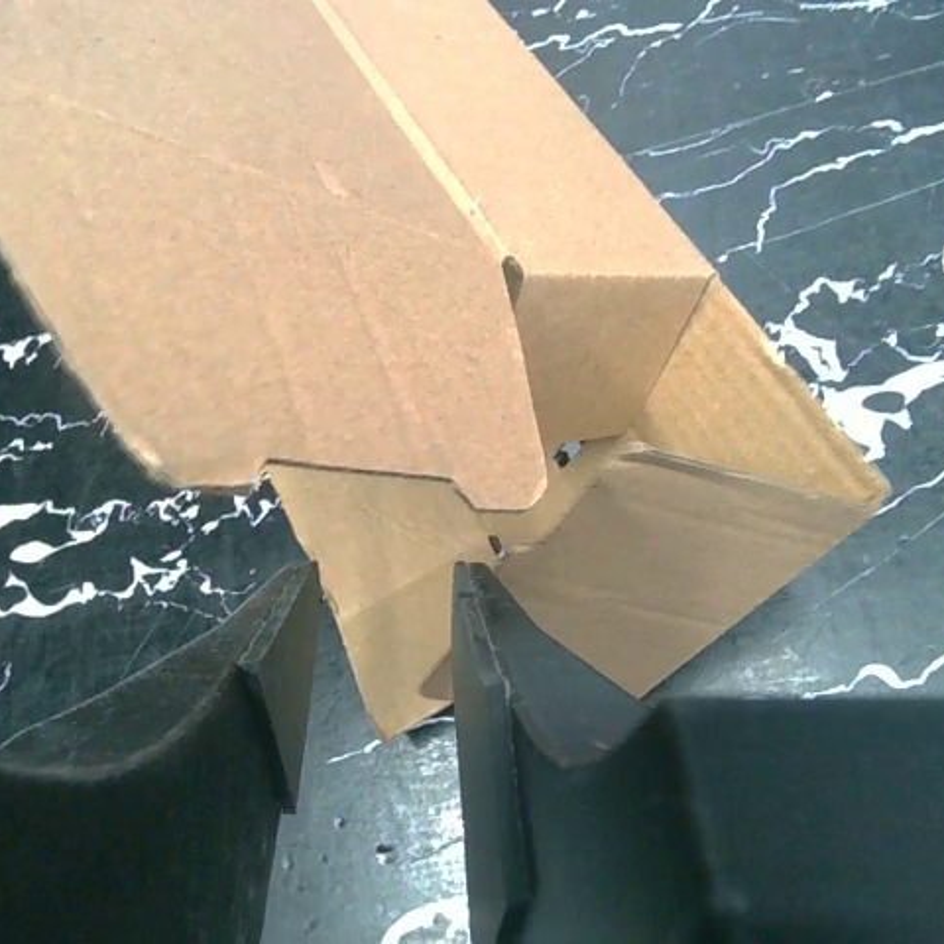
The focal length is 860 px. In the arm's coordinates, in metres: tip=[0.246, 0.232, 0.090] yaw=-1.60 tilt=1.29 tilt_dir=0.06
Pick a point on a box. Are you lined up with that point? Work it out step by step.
Box: pixel (419, 309)
Going straight down, the gripper lands at: (379, 581)
Gap right in the image ~ 0.020 m
Gap up in the image ~ 0.023 m
Image right, in the arm's axes = (cos(yaw), sin(yaw)) = (cos(-1.60), sin(-1.60)) = (-0.029, -1.000)
Image up, in the arm's axes = (-sin(yaw), cos(yaw)) = (1.000, -0.029)
Move = gap right * image right + gap up * image up = 0.020 * (-0.029, -1.000) + 0.023 * (1.000, -0.029) = (0.022, -0.021) m
New position = tip + move = (0.246, 0.232) + (0.022, -0.021) = (0.268, 0.211) m
Distance to move = sqrt(0.022**2 + (-0.021)**2) = 0.030 m
Lined up (within 0.02 m)? 0.030 >= 0.02, so no
